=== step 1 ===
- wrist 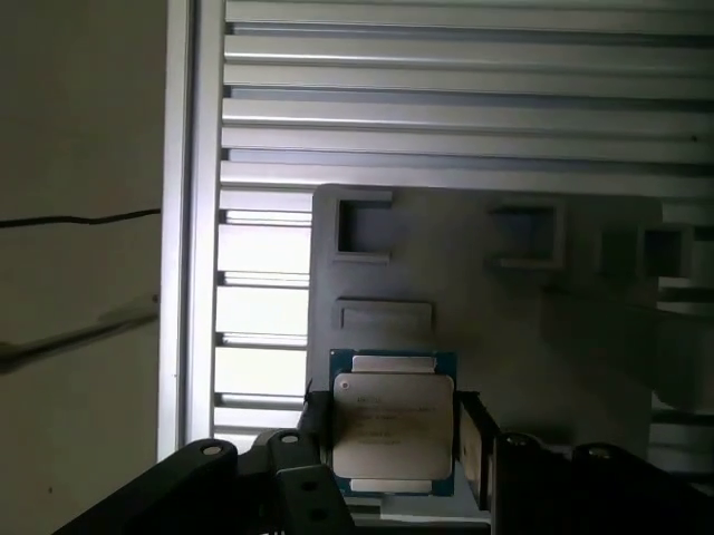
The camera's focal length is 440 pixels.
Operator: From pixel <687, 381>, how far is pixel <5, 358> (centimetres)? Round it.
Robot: ~143 cm
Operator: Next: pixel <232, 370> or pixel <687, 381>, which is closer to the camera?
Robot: That's pixel <687, 381>.
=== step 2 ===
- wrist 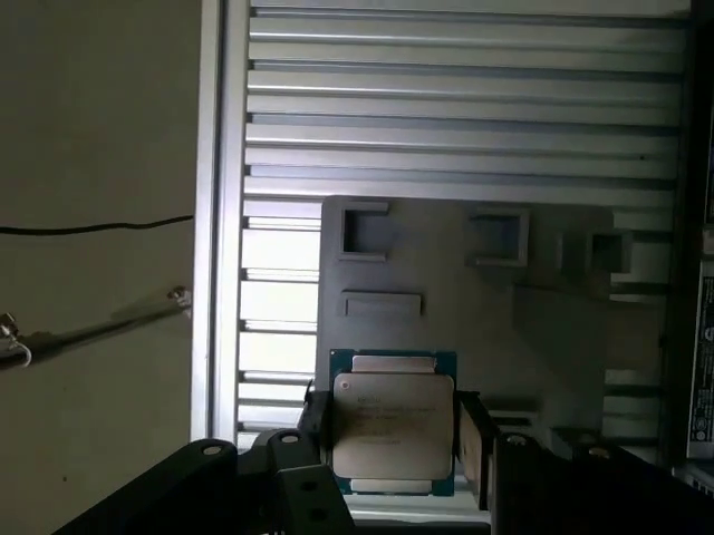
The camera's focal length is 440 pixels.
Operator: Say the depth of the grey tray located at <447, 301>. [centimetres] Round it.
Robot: I'd say 33 cm.
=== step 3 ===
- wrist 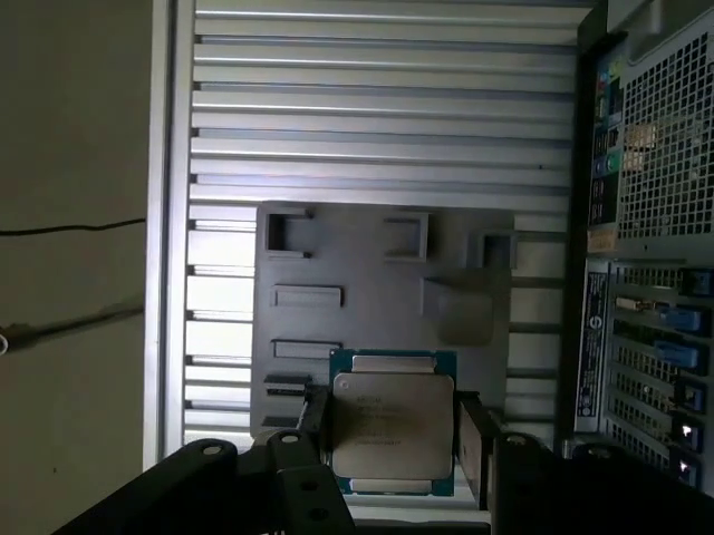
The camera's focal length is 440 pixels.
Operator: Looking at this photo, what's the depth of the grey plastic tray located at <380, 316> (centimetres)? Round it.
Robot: Around 37 cm.
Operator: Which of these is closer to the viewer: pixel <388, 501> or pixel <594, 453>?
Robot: The closer one is pixel <594, 453>.
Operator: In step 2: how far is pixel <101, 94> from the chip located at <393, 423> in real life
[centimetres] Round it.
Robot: Just about 133 cm.
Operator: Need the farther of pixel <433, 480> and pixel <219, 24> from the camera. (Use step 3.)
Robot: Pixel <219, 24> is farther.
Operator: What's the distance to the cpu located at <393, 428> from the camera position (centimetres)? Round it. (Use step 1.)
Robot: The depth is 16 cm.
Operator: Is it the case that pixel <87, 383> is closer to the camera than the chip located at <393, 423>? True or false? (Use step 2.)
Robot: false
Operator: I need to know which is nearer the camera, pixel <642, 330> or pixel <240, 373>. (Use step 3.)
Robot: Should be pixel <642, 330>.
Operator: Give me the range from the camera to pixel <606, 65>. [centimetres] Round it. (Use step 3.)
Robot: I'd estimate 34 cm.
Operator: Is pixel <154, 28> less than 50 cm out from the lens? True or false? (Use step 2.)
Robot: false
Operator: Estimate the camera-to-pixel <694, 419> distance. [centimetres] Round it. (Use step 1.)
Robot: I'd estimate 28 cm.
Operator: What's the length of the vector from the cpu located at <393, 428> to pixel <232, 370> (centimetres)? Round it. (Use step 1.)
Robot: The distance is about 16 cm.
